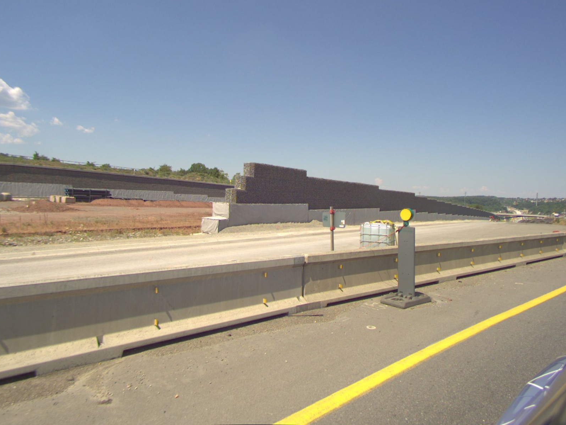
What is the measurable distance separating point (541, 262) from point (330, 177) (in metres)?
27.3

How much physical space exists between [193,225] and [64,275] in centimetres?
2254

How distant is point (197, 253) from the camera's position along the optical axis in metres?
11.5

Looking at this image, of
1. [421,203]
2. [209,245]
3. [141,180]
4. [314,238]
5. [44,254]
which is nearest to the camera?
[44,254]

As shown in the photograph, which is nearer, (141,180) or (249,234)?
(249,234)

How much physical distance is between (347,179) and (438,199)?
49.3 metres

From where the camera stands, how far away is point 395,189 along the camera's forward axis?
182 ft

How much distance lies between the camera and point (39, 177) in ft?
164

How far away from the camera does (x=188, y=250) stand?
12.0 meters

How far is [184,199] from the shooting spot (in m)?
72.8

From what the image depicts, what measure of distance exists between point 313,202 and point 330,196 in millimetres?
3597

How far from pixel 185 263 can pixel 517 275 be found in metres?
8.10

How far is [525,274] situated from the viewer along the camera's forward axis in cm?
856

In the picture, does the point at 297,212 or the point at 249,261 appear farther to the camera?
the point at 297,212

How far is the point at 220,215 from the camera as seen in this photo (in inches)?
947

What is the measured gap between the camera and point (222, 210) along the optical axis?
78.7ft

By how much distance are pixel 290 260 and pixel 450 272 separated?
4.49m

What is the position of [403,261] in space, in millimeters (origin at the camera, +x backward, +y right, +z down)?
(-5941, 1956, 775)

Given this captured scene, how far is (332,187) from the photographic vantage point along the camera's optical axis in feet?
123

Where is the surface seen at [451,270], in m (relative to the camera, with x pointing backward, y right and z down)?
(-7.81, 3.58, 1.19)

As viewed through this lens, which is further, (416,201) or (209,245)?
(416,201)

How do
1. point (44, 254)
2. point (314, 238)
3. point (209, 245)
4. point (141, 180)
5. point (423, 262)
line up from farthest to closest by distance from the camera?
1. point (141, 180)
2. point (314, 238)
3. point (209, 245)
4. point (44, 254)
5. point (423, 262)

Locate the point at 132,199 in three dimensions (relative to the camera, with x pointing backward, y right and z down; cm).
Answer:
(-5401, -2384, -204)
